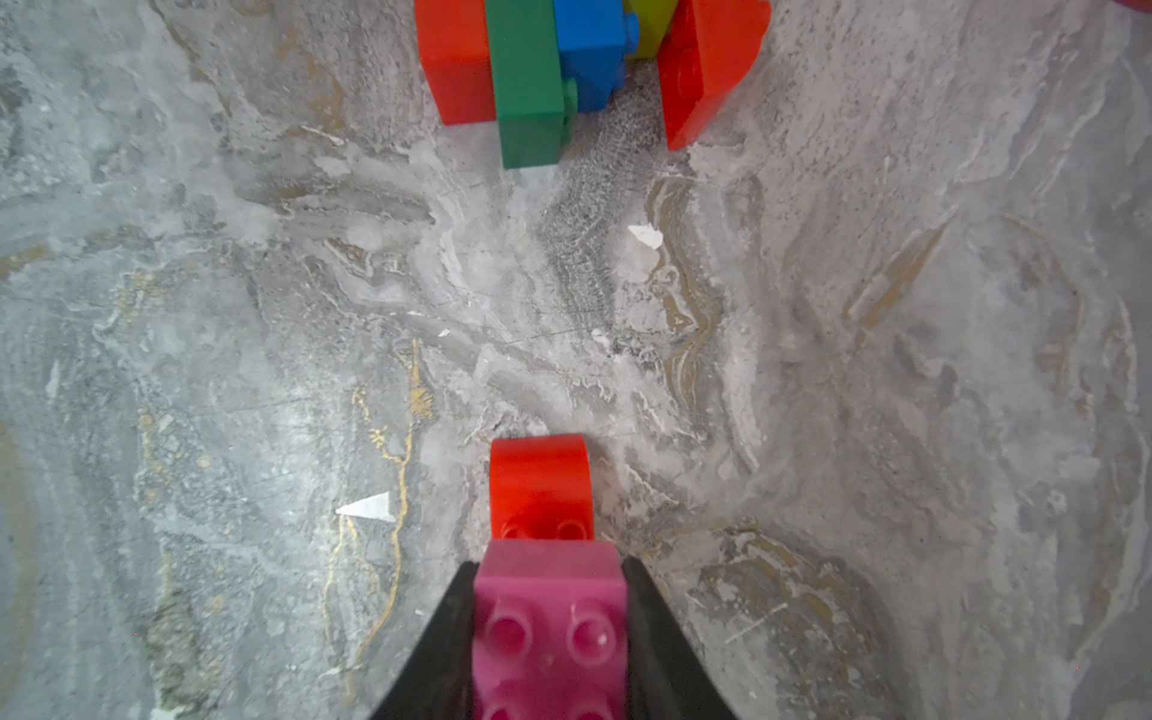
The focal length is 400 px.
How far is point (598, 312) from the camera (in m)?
0.144
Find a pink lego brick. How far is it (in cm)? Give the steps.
Pixel: (549, 641)
Opposite edges: (474, 629), (626, 629)
Span in pixels = 626 - 474 = 152 px
Actual span: about 2.9 cm
Distance from the camera = focal length * actual span / span in pixels = 400 * 2.9 / 152 = 7.6 cm
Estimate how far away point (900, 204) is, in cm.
14.9
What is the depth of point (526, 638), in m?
0.074
